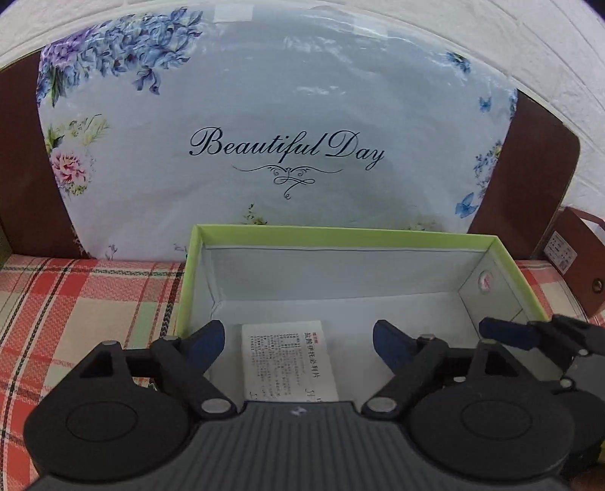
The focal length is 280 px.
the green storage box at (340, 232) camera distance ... 203mm
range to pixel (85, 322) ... 207mm
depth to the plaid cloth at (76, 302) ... 219mm
